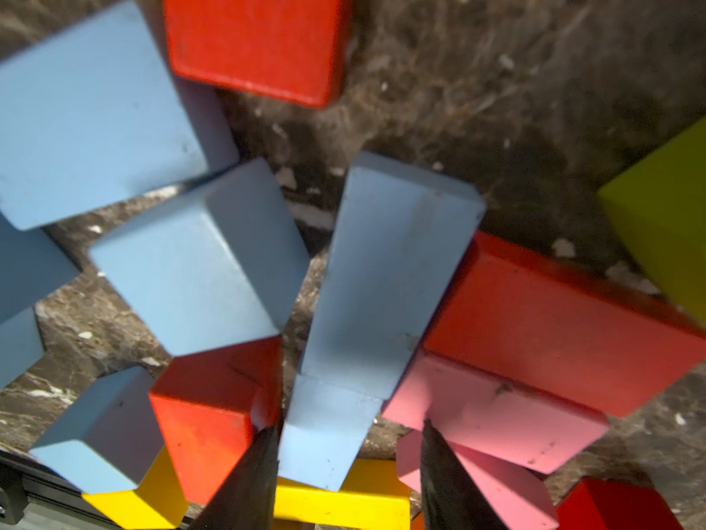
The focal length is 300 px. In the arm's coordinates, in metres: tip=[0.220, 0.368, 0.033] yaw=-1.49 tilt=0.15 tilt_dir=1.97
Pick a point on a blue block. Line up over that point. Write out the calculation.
Blue block: at (328, 436)
Going straight down, the gripper lands at: (350, 422)
Offset right in the picture ≈ -0.008 m
Offset up in the picture ≈ -0.009 m
Picture right, in the arm's axes = (cos(yaw), sin(yaw)) = (cos(-1.49), sin(-1.49)) = (0.081, -0.997)
Picture up, in the arm's axes = (-sin(yaw), cos(yaw)) = (0.997, 0.081)
Move = offset right × picture right + offset up × picture up = -0.008 × (0.081, -0.997) + (-0.009) × (0.997, 0.081) = (-0.010, 0.007) m
Goal = tip + move = (0.220, 0.368) + (-0.010, 0.007) = (0.210, 0.375) m
Distance to move = √((-0.010)² + 0.007²) = 0.012 m
Lined up already (within 0.02 m)? 0.012 < 0.02, so yes
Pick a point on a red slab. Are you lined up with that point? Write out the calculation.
Red slab: at (558, 321)
Going straight down, the gripper lands at: (350, 422)
Offset right in the picture ≈ 0.048 m
Offset up in the picture ≈ 0.047 m
Picture right, in the arm's axes = (cos(yaw), sin(yaw)) = (cos(-1.49), sin(-1.49)) = (0.081, -0.997)
Picture up, in the arm's axes = (-sin(yaw), cos(yaw)) = (0.997, 0.081)
Move = offset right × picture right + offset up × picture up = 0.048 × (0.081, -0.997) + 0.047 × (0.997, 0.081) = (0.051, -0.044) m
Goal = tip + move = (0.220, 0.368) + (0.051, -0.044) = (0.271, 0.324) m
Distance to move = √(0.051² + (-0.044)²) = 0.067 m
Lined up (within 0.02 m)? 0.067 ≥ 0.02, so no
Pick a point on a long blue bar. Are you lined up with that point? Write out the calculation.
Long blue bar: at (384, 275)
Going straight down, the gripper lands at: (350, 422)
Offset right in the picture ≈ 0.008 m
Offset up in the picture ≈ 0.056 m
Picture right, in the arm's axes = (cos(yaw), sin(yaw)) = (cos(-1.49), sin(-1.49)) = (0.081, -0.997)
Picture up, in the arm's axes = (-sin(yaw), cos(yaw)) = (0.997, 0.081)
Move = offset right × picture right + offset up × picture up = 0.008 × (0.081, -0.997) + 0.056 × (0.997, 0.081) = (0.056, -0.003) m
Goal = tip + move = (0.220, 0.368) + (0.056, -0.003) = (0.276, 0.365) m
Distance to move = √(0.056² + (-0.003)²) = 0.056 m
Lined up (within 0.02 m)? 0.056 ≥ 0.02, so no
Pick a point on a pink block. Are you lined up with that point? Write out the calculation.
Pink block: at (494, 413)
Going straight down, the gripper lands at: (350, 422)
Offset right in the picture ≈ 0.042 m
Offset up in the picture ≈ 0.015 m
Picture right, in the arm's axes = (cos(yaw), sin(yaw)) = (cos(-1.49), sin(-1.49)) = (0.081, -0.997)
Picture up, in the arm's axes = (-sin(yaw), cos(yaw)) = (0.997, 0.081)
Move = offset right × picture right + offset up × picture up = 0.042 × (0.081, -0.997) + 0.015 × (0.997, 0.081) = (0.018, -0.041) m
Goal = tip + move = (0.220, 0.368) + (0.018, -0.041) = (0.238, 0.327) m
Distance to move = √(0.018² + (-0.041)²) = 0.045 m
Lined up (within 0.02 m)? 0.045 ≥ 0.02, so no
